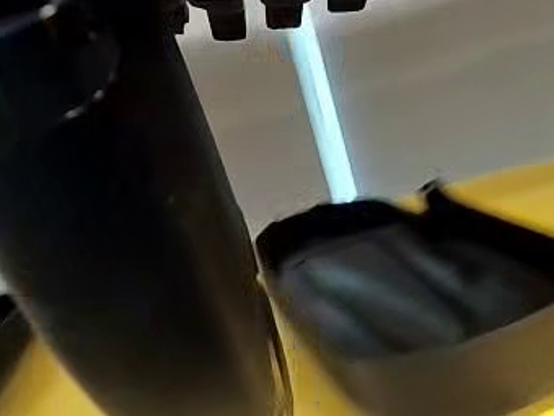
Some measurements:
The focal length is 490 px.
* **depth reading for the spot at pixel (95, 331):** 6.2 cm
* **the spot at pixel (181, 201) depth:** 5.9 cm
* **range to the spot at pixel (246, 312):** 7.2 cm
